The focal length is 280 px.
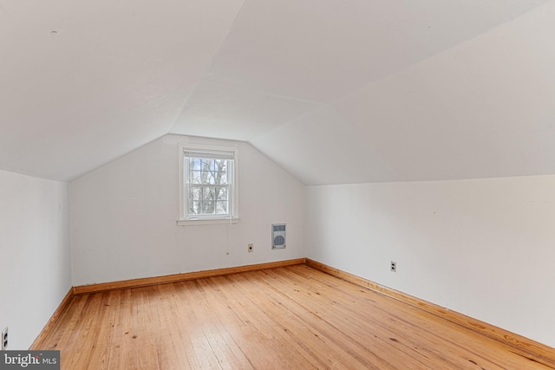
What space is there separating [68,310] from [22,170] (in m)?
1.81

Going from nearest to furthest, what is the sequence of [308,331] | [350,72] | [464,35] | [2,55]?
1. [2,55]
2. [464,35]
3. [350,72]
4. [308,331]

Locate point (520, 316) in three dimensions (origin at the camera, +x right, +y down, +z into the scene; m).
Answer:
(1.88, 1.02, 2.17)

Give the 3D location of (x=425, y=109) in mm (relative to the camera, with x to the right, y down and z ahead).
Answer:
(1078, -550, 2045)

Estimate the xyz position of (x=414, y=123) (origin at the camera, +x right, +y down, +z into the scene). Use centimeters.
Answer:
(108, -49, 223)

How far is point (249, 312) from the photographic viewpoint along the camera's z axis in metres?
2.82

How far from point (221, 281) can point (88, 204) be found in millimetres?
1925

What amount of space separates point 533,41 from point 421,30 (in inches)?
20.2

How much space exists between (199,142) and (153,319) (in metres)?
2.34

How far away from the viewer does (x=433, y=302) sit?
2797 millimetres

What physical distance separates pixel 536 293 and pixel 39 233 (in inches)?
151

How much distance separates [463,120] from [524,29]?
70 centimetres

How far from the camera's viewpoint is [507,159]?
2.08 metres

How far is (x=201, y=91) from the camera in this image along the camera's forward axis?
90.7 inches

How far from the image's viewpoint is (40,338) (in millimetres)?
2199

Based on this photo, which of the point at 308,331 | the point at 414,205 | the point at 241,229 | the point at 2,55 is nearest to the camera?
the point at 2,55

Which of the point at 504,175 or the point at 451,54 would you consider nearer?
the point at 451,54

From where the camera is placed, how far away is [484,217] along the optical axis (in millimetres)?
2424

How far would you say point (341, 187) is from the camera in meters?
4.05

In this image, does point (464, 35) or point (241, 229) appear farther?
point (241, 229)

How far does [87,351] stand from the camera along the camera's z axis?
2.12 meters

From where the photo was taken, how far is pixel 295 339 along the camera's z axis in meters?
2.29

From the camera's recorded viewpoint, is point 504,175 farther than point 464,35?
Yes
